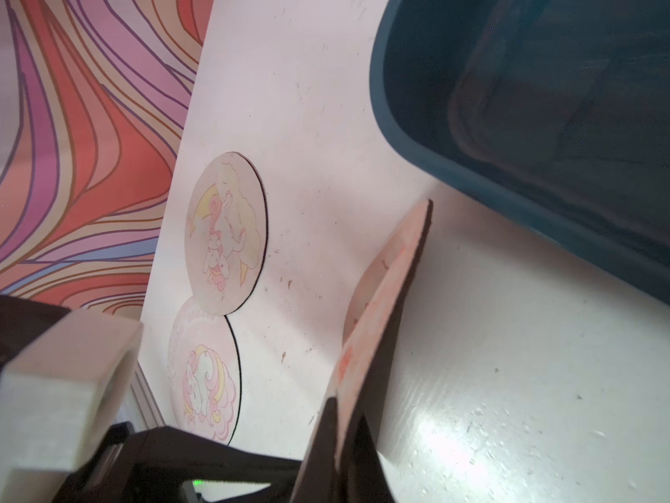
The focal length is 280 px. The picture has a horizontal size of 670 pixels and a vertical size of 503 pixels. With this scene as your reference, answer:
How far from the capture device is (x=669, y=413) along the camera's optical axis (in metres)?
0.114

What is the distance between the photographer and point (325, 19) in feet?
0.859

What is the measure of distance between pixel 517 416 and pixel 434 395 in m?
0.046

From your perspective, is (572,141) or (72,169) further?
(72,169)

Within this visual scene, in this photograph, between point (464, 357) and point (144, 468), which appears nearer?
point (144, 468)

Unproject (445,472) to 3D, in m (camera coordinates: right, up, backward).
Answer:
(0.069, -0.128, -0.171)

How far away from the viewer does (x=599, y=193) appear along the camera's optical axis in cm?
12.8

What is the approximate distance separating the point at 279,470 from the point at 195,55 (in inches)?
20.71

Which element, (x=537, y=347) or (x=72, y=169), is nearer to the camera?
(x=537, y=347)

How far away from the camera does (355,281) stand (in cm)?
22.2

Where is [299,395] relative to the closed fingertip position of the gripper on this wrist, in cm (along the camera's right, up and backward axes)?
(-3.6, -6.9, -15.8)

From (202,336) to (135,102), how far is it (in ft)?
1.084

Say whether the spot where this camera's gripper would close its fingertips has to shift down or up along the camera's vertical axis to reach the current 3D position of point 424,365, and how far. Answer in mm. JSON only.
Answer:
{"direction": "down", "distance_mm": 20}

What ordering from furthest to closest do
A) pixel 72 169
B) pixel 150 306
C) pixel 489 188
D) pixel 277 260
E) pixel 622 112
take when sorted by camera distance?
1. pixel 150 306
2. pixel 72 169
3. pixel 277 260
4. pixel 622 112
5. pixel 489 188

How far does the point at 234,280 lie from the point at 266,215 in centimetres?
8.4

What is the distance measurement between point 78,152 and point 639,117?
22.34 inches

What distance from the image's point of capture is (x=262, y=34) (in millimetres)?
326

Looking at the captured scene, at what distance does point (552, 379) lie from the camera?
0.140 metres

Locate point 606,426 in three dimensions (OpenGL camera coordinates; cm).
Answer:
(12.8, -7.7, -12.7)

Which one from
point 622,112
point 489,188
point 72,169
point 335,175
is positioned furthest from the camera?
point 72,169

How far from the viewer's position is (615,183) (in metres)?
0.125

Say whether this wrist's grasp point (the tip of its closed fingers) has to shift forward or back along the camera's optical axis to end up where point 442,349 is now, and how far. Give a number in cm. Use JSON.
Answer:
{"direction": "forward", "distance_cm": 8.2}

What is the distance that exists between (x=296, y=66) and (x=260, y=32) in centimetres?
9.1

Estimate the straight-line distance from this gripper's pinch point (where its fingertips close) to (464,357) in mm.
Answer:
104

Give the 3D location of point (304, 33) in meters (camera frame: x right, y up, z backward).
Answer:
(-0.030, 0.201, -0.280)

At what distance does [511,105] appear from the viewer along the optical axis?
0.152 m

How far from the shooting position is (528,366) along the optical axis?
147 mm
